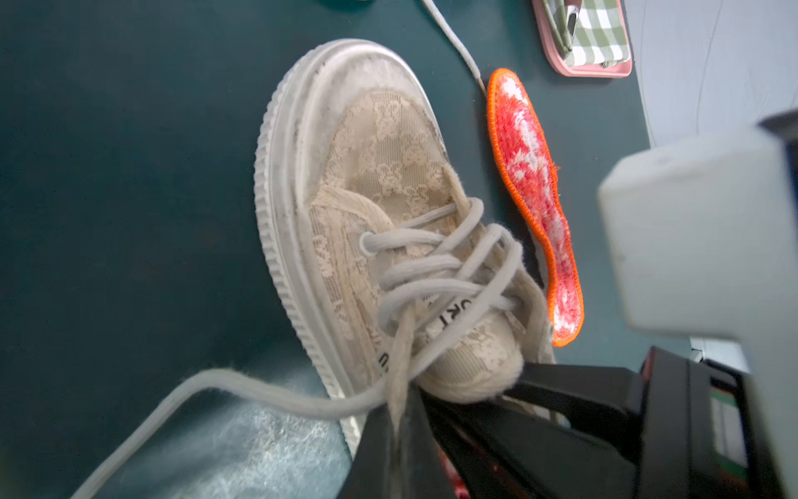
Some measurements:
From the camera's view, to catch the orange-edged red-and-white insole @ [522, 154] before it topples sideways into the shoe @ [364, 206], put the support on its right or left side?

Left.

To put the orange-edged red-and-white insole @ [522, 154] dead centre, is aiming the camera a bit more to the right the correct fix?

Yes.

If a function returns true when its first argument is farther from the camera, does `check(the shoe @ [364, 206], the orange-edged red-and-white insole @ [522, 154])` return true?

No.

